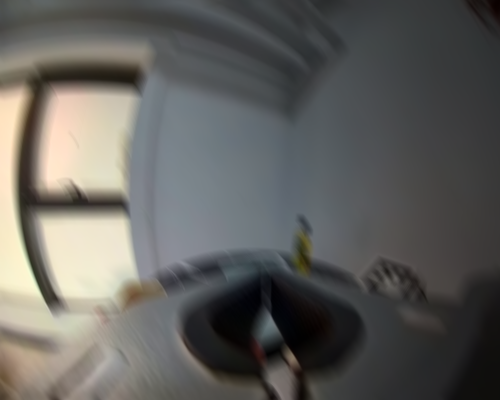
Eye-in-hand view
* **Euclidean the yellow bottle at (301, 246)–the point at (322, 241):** 43.9cm
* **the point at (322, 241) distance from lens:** 89.2cm
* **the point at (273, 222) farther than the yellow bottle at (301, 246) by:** 58.5cm
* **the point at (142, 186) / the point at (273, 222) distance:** 88.9cm
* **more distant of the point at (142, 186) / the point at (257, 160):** the point at (257, 160)
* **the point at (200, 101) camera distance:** 77.8cm
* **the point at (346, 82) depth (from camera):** 66.5cm
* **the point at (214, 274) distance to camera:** 55.6cm
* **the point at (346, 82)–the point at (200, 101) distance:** 91.8cm
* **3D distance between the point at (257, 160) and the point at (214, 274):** 75.1cm
